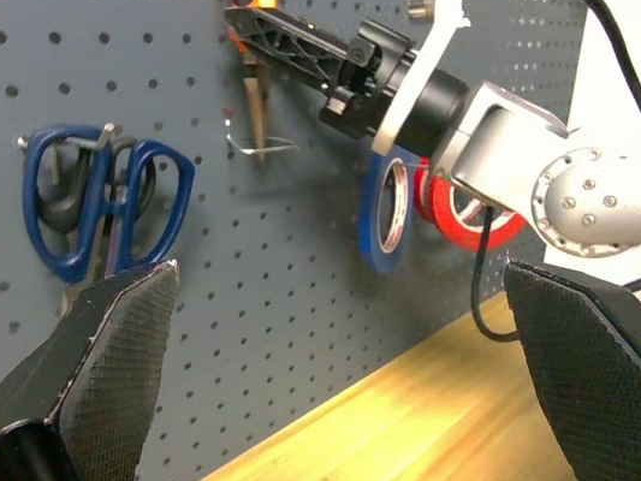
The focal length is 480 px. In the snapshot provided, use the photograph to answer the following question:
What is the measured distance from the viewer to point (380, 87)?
0.249 meters

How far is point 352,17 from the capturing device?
350 mm

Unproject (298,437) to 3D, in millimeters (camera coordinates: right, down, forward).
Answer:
(-20, 180, 431)

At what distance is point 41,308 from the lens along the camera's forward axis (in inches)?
9.89

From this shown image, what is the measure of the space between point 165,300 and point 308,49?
193mm

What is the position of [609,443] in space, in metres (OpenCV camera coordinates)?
(0.043, 0.030, 0.072)

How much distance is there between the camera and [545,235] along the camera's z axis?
0.250 m

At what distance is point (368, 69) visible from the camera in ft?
0.809

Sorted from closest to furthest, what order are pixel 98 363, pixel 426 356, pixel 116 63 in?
1. pixel 98 363
2. pixel 116 63
3. pixel 426 356

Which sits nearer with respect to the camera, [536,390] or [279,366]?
[536,390]

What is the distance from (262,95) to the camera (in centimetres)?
30.7

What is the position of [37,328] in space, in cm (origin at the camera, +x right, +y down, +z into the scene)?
(-15.7, 4.9, 25.3)

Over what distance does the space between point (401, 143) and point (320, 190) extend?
0.114m

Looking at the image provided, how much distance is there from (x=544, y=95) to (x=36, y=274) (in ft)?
1.958

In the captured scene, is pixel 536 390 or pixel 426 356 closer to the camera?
pixel 536 390

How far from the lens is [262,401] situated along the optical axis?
40.0cm

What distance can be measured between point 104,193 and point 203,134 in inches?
3.20

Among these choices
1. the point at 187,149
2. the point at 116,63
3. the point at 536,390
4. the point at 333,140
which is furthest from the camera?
the point at 333,140

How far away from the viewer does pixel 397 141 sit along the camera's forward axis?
10.60 inches

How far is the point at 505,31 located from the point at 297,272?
34.8 cm

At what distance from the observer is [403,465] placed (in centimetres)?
40.5

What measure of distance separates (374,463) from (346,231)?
200mm

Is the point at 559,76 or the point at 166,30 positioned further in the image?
the point at 559,76
